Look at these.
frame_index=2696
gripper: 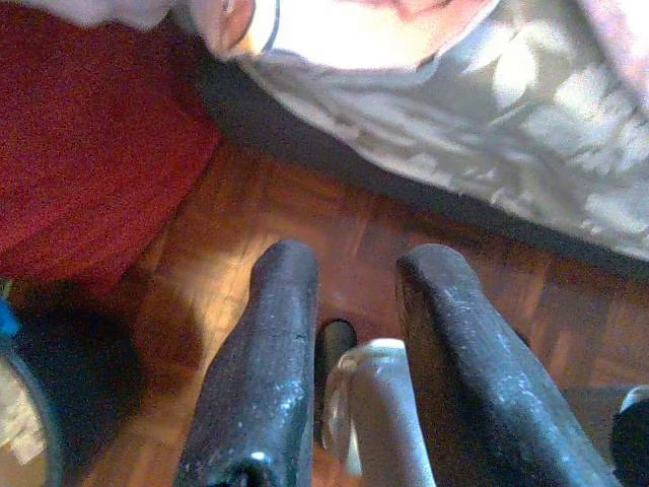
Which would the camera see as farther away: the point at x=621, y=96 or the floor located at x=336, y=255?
the floor located at x=336, y=255
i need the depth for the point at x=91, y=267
508 millimetres
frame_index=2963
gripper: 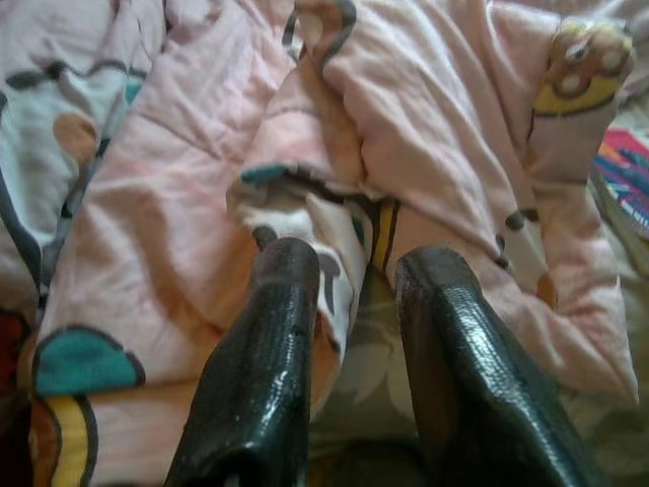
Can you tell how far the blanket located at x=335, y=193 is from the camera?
239 millimetres
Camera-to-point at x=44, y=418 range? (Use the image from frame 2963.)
190 millimetres
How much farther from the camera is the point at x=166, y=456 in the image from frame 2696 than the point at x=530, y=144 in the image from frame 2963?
377 millimetres
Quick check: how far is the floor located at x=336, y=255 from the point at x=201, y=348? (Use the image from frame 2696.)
267 millimetres
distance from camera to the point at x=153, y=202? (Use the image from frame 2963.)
240 millimetres
